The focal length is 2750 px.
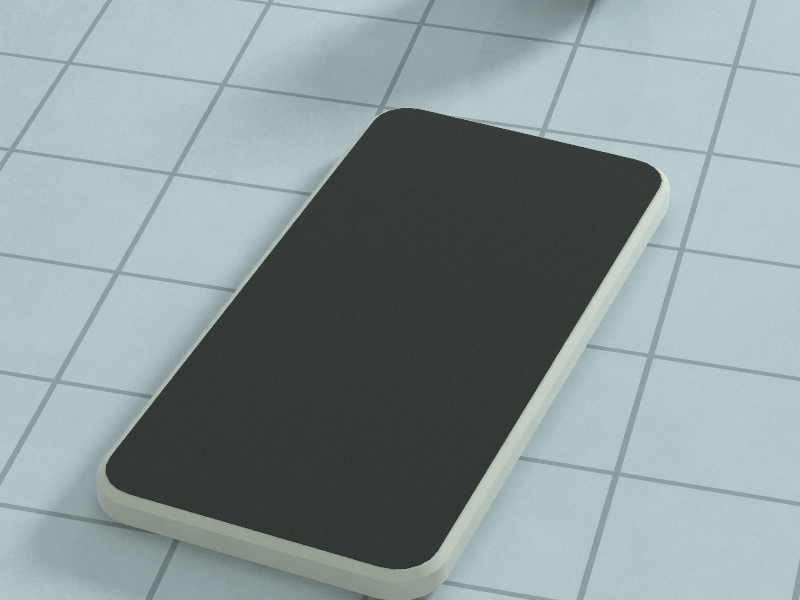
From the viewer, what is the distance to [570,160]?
65.0 cm

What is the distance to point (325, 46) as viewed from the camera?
0.706 m

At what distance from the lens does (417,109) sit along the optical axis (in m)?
0.668

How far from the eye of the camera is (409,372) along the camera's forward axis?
58.5 cm

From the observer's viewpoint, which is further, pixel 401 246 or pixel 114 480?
pixel 401 246

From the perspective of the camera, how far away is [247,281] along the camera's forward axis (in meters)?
0.612

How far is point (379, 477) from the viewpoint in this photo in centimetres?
55.8

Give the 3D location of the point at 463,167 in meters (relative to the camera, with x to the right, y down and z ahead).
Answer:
(0.015, -0.031, 0.648)

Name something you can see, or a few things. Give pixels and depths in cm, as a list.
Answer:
- phone (388, 354): 59.0 cm

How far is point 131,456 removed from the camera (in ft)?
1.847

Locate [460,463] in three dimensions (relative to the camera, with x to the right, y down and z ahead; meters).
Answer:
(0.012, 0.033, 0.562)

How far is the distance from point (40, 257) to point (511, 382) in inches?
4.73

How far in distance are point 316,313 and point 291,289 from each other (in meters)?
0.010

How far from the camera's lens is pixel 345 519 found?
1.797 ft

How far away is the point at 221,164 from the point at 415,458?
128mm

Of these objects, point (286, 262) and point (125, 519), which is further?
point (286, 262)
